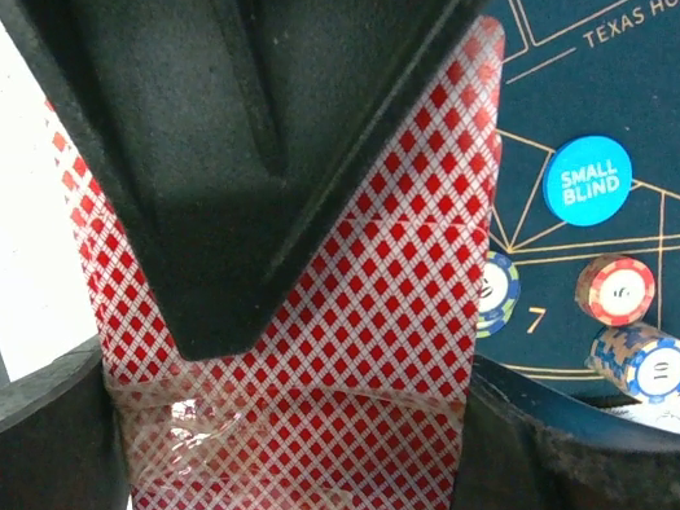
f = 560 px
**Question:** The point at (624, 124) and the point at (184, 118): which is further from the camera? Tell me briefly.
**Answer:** The farther one is the point at (624, 124).

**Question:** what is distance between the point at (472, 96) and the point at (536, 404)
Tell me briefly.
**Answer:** About 4.6cm, straight-line.

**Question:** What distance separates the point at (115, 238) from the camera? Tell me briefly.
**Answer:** Somewhere near 8.6cm.

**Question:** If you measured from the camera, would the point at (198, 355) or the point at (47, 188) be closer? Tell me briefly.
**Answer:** the point at (198, 355)

